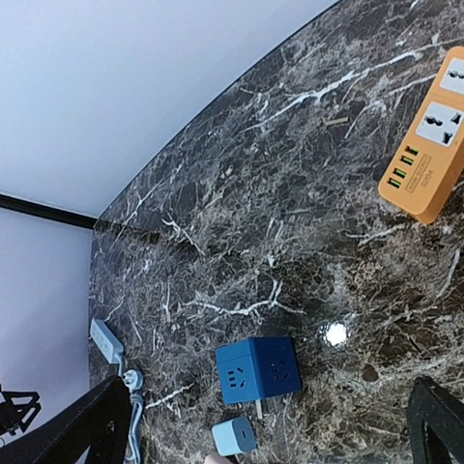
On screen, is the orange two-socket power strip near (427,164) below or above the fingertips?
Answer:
Above.
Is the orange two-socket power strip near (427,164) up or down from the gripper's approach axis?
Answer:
up
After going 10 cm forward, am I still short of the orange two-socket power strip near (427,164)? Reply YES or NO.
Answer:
YES.
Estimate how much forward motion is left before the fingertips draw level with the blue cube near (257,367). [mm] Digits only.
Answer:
141
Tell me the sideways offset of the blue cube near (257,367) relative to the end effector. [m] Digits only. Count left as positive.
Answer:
0.012
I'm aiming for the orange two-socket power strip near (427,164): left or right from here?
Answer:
right
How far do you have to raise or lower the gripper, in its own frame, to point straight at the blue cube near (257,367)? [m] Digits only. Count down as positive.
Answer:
0.144
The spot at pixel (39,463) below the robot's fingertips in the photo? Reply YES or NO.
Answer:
YES.
